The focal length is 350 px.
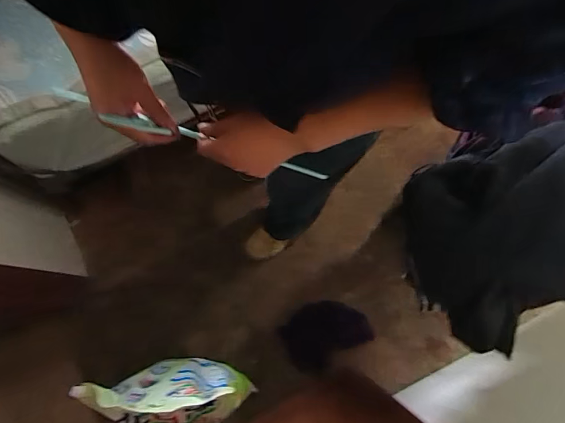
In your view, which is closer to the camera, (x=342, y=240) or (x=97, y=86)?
(x=97, y=86)

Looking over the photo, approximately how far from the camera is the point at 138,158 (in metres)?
1.089

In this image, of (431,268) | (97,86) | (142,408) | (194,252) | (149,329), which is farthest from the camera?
(194,252)

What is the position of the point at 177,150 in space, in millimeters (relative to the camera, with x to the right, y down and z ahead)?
(-341, -197, 1156)

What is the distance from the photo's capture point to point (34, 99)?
2.412ft

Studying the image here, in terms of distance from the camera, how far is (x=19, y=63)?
0.744 m

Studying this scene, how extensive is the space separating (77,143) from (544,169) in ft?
3.160

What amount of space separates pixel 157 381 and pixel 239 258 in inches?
17.96

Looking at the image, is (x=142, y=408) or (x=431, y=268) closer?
(x=431, y=268)

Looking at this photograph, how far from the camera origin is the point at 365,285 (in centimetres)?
113.8

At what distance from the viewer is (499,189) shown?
0.449m

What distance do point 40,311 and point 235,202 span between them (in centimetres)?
115.9

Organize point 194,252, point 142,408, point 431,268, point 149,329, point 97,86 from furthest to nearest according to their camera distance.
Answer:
point 194,252
point 149,329
point 142,408
point 431,268
point 97,86

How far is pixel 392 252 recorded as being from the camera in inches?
46.02

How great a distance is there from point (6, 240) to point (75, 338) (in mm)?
1057

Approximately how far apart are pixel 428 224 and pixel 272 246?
658mm

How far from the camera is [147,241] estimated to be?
42.46 inches

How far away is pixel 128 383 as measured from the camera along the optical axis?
83.3 centimetres

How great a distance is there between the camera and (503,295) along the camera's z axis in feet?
1.557

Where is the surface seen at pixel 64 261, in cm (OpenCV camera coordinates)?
(-66.1, 15.4, 105.9)

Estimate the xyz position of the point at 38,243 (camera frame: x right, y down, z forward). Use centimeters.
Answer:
(-69.5, 9.3, 99.8)

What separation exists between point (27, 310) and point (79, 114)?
1.215 m

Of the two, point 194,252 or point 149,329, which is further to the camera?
point 194,252
